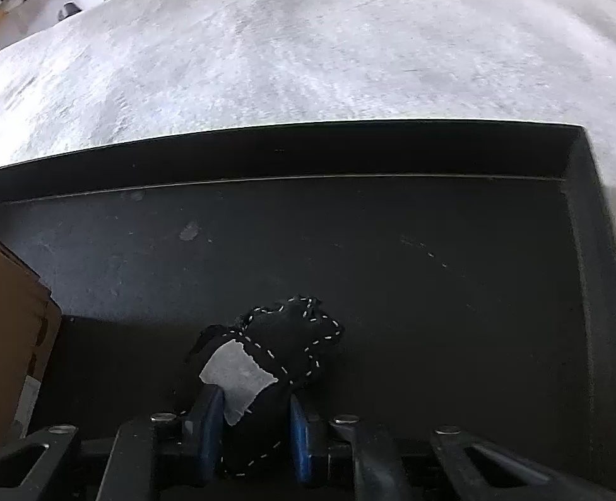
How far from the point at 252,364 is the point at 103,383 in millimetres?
90

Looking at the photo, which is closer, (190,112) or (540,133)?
(540,133)

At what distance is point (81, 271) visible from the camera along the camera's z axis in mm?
223

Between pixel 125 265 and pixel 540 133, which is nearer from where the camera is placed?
pixel 540 133

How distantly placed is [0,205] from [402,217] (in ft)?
0.862

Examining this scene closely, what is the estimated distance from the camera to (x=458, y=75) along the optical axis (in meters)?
0.263

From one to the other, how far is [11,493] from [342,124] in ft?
0.589

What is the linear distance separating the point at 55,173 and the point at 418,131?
202 mm

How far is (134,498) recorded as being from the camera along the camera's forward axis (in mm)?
66

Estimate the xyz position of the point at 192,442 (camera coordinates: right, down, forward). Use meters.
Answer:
(-0.026, 0.044, 0.099)

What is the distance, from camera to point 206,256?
0.690 ft

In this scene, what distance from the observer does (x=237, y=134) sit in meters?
0.210

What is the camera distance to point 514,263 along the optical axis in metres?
0.177

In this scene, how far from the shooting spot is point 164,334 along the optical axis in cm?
19.2

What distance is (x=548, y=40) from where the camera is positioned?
26.8 cm

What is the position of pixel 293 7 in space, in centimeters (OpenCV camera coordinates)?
(-0.7, -20.2, 35.5)

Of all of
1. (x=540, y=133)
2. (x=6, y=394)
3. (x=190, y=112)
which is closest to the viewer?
(x=6, y=394)

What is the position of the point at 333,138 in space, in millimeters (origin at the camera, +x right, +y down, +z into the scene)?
(12, -49, 204)

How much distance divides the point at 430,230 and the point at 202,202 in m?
0.111

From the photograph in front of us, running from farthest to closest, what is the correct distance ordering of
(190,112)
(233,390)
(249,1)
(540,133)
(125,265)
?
(249,1) → (190,112) → (125,265) → (540,133) → (233,390)

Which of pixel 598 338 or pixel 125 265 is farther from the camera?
pixel 125 265

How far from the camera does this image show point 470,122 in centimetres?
18.5

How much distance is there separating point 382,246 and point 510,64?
166 millimetres
